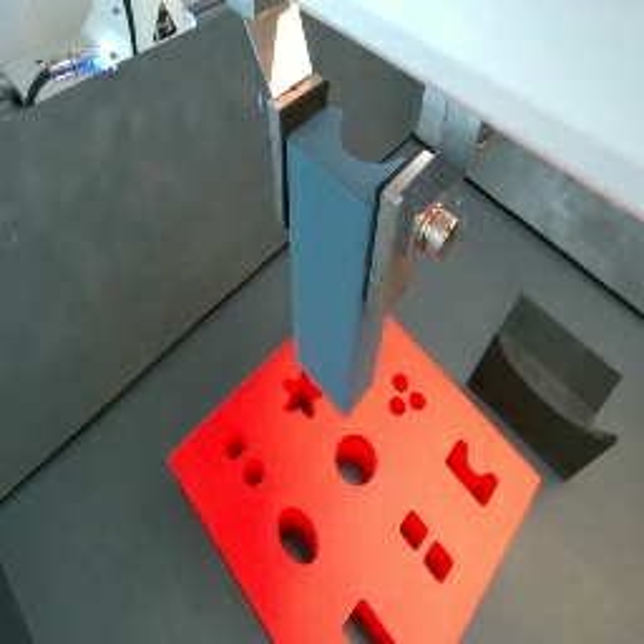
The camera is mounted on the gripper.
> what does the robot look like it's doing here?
It looks like it's lining up a held block to insert it into a matching hole in the board.
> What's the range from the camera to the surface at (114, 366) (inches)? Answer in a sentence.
It's 15.4 in away.
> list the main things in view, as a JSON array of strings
["gripper fingers", "blue-grey block with a curved notch", "red board with shaped holes", "dark block with a curved face", "grey walls", "cable with a metal connector"]
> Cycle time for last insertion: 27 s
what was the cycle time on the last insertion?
27 s
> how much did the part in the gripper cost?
I can't tell its cost from a photo.
